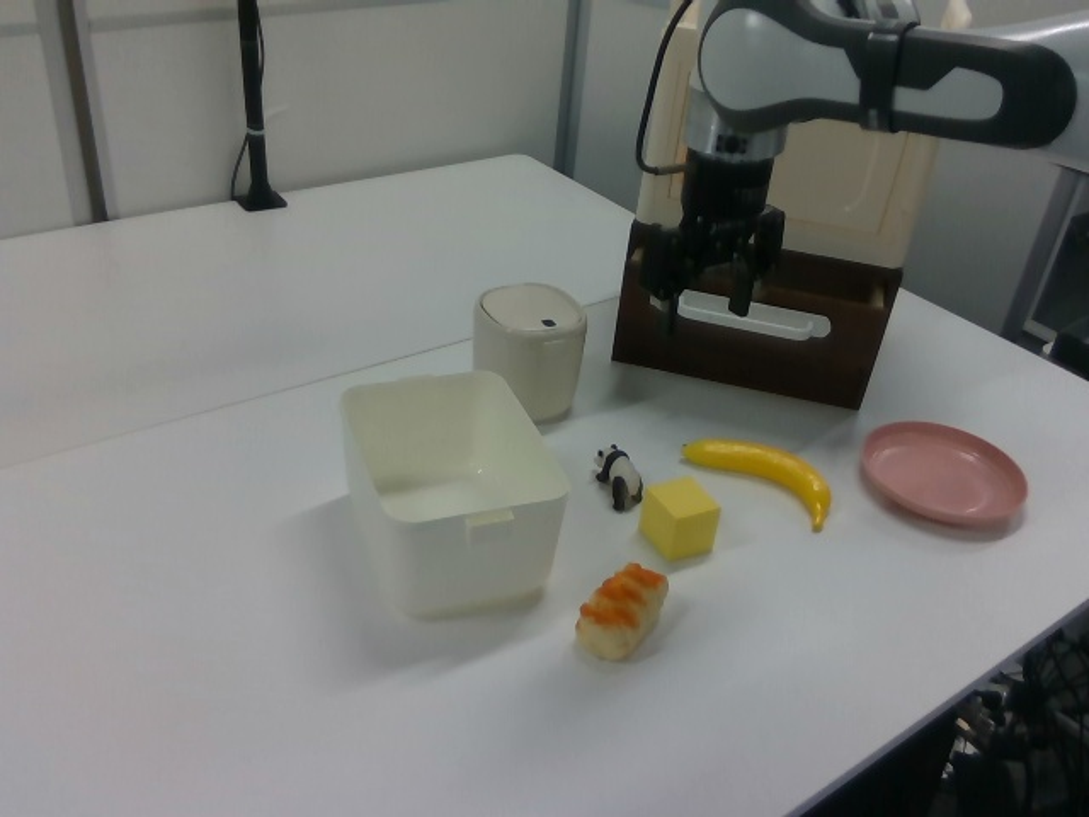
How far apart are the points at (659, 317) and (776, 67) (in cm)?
29.5
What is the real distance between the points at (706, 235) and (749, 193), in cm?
5.4
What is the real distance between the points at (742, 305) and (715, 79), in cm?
30.8
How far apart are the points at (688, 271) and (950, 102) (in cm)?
31.8
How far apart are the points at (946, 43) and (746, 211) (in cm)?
27.7
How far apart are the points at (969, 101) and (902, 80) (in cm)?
4.3
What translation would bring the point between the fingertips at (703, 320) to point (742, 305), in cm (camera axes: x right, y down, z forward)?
3.9, -1.6, 1.3
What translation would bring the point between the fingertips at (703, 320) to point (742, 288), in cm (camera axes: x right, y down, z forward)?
3.8, -3.1, 0.7
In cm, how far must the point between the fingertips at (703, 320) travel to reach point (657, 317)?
5.7
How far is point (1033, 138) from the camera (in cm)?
61.2
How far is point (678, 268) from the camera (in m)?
0.924
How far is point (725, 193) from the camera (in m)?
0.874
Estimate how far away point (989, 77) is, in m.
0.610
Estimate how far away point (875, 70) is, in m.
0.650
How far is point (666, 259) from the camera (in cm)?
89.4
